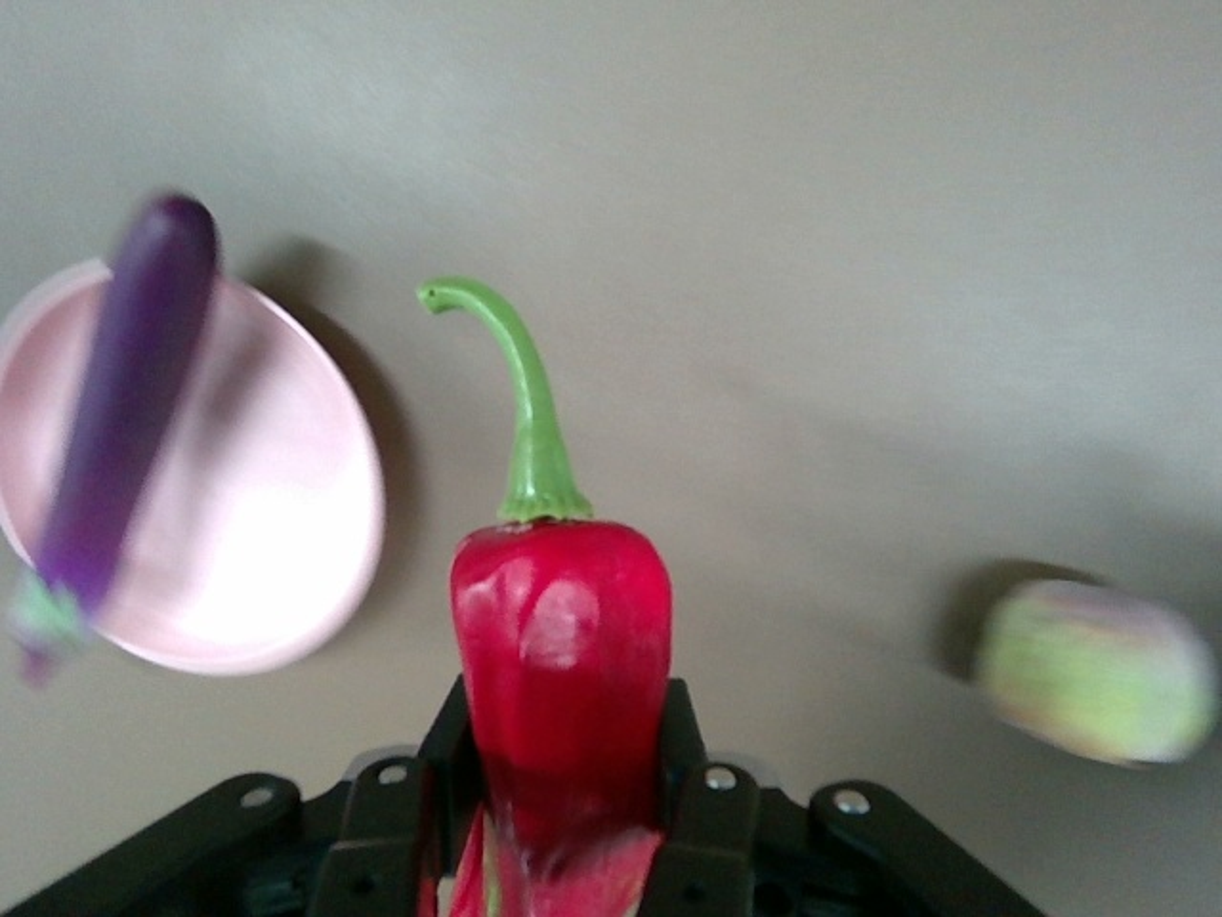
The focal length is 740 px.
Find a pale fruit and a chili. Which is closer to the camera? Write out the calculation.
Pale fruit: at (1093, 673), depth ≈ 28.0 cm
Chili: at (558, 677), depth ≈ 12.4 cm
Comparison: 12.4 < 28.0
Answer: chili
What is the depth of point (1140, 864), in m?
0.360
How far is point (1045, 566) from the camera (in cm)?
33.2
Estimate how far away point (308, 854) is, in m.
0.106
